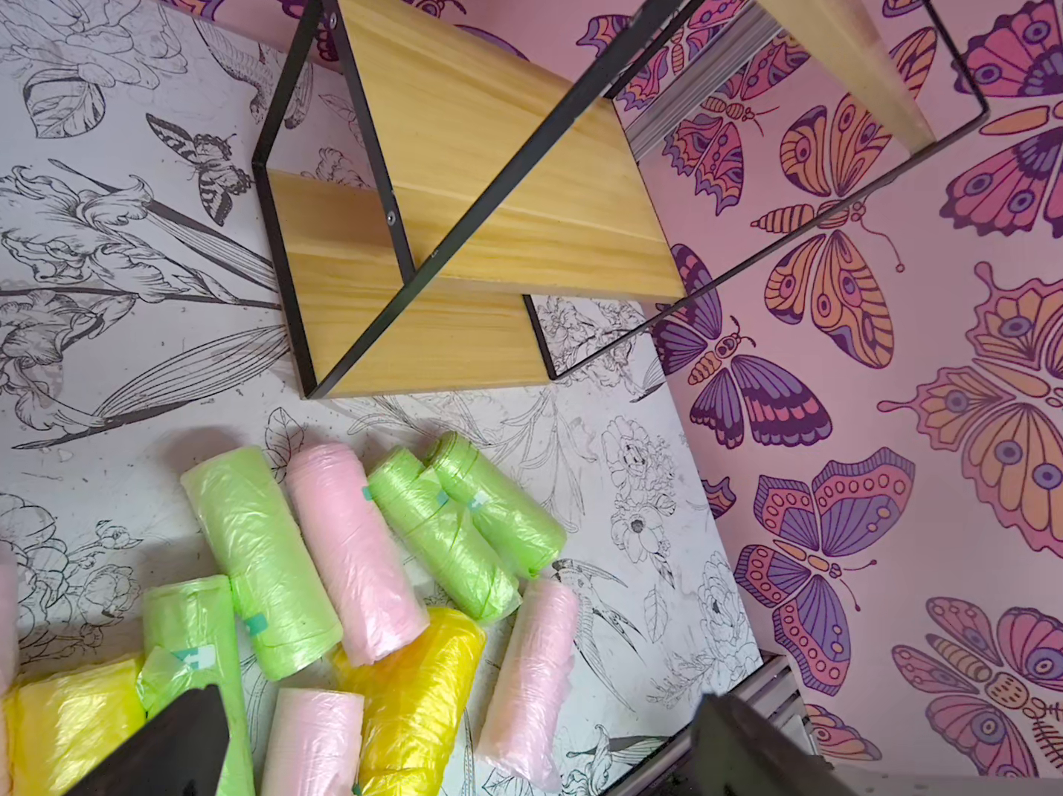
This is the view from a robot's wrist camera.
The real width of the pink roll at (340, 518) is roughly 5.2 centimeters.
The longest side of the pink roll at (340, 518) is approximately 13.9 centimeters.
